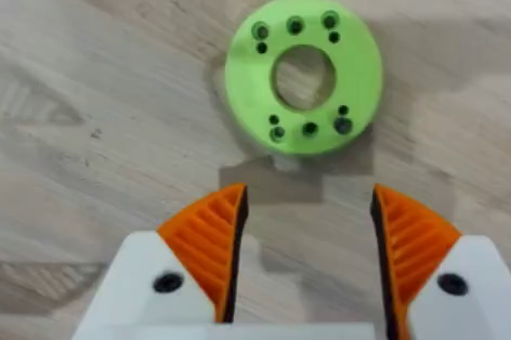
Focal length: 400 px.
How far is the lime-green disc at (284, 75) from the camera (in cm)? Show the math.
True span: about 8.7 cm
Edges: (225, 75), (381, 75)
Apparent span = 381 - 225 = 156 px
Depth = focal length * true span / apparent span = 400 * 8.7 / 156 = 22.3 cm
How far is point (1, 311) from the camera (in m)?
0.283
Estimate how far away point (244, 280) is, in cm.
27.8
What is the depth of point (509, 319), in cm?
12.6
